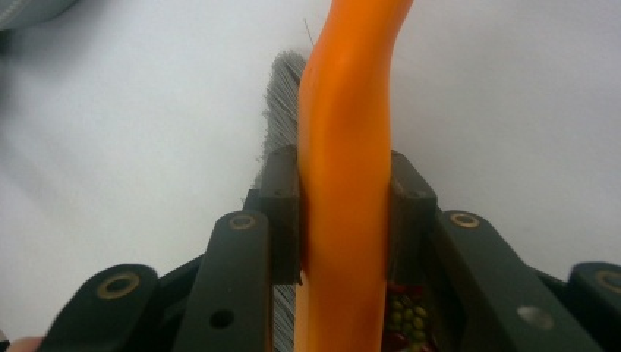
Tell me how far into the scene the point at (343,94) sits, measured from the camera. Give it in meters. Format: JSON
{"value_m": 0.070}

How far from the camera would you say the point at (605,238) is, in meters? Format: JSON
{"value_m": 0.099}

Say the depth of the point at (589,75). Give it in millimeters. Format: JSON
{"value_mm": 100}

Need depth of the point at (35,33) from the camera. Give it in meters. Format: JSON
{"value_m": 0.200}

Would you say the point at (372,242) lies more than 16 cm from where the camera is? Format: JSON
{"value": false}

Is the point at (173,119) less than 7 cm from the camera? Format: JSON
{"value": false}

